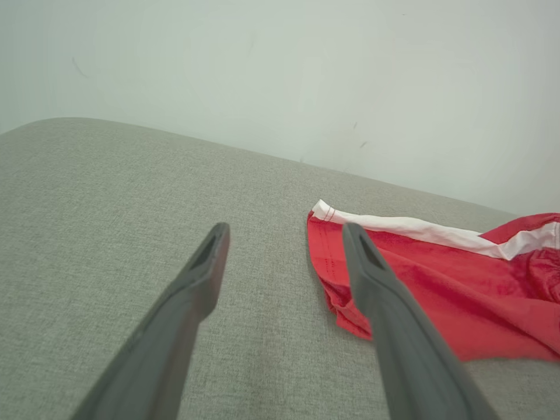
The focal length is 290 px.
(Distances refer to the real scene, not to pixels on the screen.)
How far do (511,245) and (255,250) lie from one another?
26.3 centimetres

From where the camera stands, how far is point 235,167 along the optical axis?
0.36 metres

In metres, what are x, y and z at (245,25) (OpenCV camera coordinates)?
(-0.059, -0.318, 0.477)

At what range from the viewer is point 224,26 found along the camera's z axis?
18.76 inches

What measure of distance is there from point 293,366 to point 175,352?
0.14 m

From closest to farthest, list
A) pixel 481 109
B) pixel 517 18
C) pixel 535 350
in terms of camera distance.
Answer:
pixel 535 350
pixel 517 18
pixel 481 109

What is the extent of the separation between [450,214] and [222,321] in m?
0.36

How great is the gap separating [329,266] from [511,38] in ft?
1.89

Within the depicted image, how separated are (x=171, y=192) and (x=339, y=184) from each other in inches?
8.58

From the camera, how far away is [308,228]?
0.27 m

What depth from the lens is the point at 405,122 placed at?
0.57 metres

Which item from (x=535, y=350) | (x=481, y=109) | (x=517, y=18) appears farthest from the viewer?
(x=481, y=109)

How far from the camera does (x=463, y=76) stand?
0.52 m

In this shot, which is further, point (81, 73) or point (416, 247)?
point (81, 73)

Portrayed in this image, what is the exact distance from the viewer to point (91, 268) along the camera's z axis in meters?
0.20

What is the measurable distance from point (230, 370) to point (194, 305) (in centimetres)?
11.5

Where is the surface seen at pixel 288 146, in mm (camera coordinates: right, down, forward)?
(18, -135, 599)

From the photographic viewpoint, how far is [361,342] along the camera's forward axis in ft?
0.65

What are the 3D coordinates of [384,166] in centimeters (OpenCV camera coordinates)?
(23.2, -9.7, 62.8)

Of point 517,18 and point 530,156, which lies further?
point 530,156

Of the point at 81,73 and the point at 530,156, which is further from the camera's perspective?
the point at 530,156

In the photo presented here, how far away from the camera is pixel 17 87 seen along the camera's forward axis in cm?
52.3

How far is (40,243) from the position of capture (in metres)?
0.20
